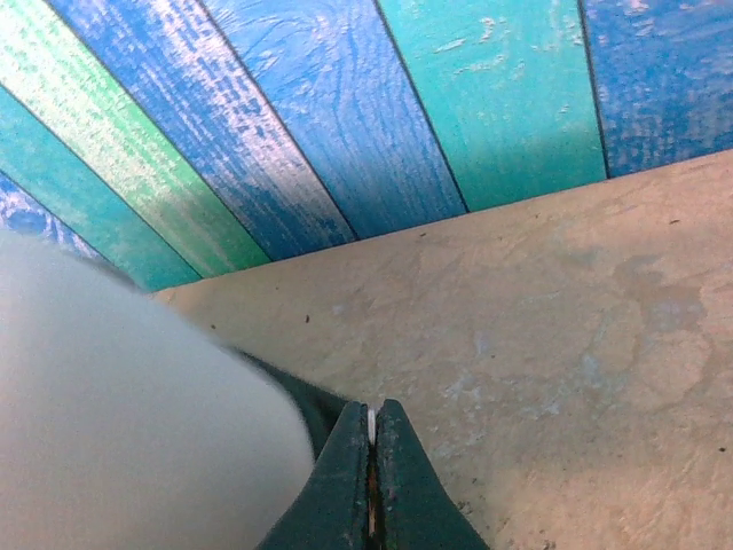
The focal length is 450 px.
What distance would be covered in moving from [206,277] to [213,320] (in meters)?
0.093

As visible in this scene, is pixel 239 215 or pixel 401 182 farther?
pixel 239 215

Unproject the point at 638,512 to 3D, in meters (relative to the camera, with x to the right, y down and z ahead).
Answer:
(0.102, 0.090, 0.167)

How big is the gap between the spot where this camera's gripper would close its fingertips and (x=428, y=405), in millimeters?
148

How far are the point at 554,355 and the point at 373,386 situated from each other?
100mm

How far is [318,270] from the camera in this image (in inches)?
13.82

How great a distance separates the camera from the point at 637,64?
0.790ft

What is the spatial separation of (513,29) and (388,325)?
18.1 centimetres

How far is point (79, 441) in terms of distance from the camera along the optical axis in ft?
0.317

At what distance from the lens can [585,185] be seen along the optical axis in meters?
0.301

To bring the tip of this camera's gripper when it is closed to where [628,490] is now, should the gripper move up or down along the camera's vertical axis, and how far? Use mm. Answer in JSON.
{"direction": "down", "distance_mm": 52}

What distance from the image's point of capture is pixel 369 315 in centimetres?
29.6

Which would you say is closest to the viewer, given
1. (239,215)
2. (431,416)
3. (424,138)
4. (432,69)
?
(431,416)

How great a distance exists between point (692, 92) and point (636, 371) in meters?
0.164

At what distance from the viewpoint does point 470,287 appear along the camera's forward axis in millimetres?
271

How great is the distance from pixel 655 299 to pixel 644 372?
0.129 ft

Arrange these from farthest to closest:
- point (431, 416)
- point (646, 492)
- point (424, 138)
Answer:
point (424, 138), point (431, 416), point (646, 492)

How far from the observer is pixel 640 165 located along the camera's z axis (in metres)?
0.284

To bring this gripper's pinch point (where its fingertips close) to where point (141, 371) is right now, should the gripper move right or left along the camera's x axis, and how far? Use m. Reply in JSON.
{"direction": "left", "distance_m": 0.060}

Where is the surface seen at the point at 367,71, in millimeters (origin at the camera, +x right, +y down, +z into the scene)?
(0, -121, 269)

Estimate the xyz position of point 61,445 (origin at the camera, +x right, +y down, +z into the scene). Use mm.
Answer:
(-65, 37, 94)

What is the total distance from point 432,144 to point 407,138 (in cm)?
1.7

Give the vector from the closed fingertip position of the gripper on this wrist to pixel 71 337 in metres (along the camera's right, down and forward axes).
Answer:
(-0.074, -0.017, 0.013)

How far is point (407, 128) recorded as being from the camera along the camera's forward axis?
294 mm

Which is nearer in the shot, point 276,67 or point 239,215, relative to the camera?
point 276,67

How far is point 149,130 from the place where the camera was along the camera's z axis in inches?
12.96

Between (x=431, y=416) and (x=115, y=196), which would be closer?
(x=431, y=416)
